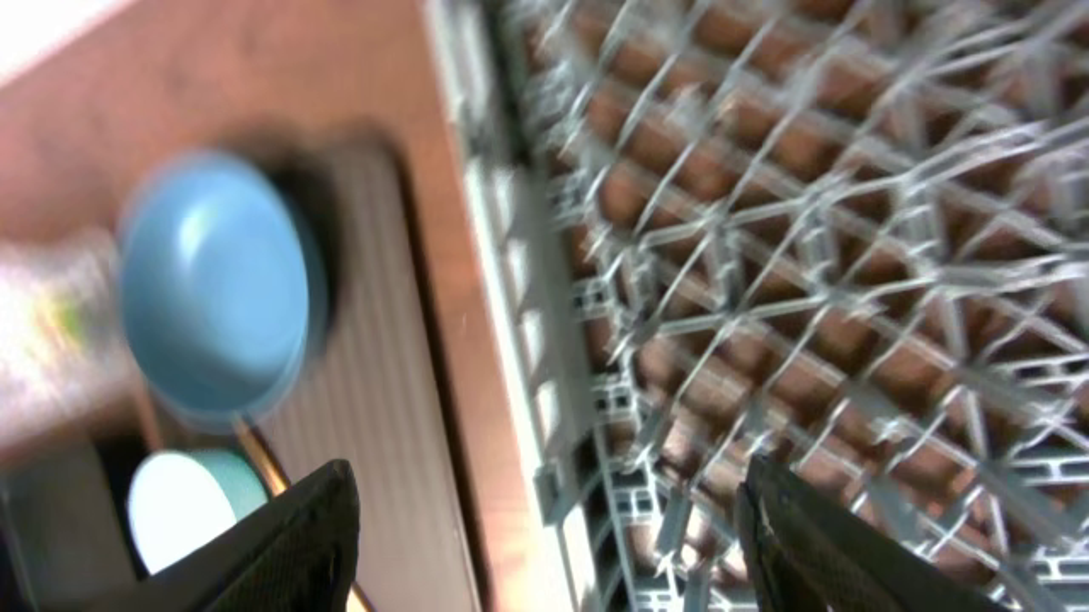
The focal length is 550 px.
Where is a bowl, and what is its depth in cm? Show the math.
Location: (222, 266)
Edge pixels: (160, 172), (276, 405)
Apparent size = √((276 - 160)² + (405 - 172)²) = 260 px
Physical size ≈ 19.8 cm
Depth = focal length × physical size / apparent size = 550 × 19.8 / 260 = 41.9 cm
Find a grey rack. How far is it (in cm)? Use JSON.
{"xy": [776, 175], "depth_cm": 30.6}
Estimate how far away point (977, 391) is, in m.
0.281
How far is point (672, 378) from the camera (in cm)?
34.3
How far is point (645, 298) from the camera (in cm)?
33.8
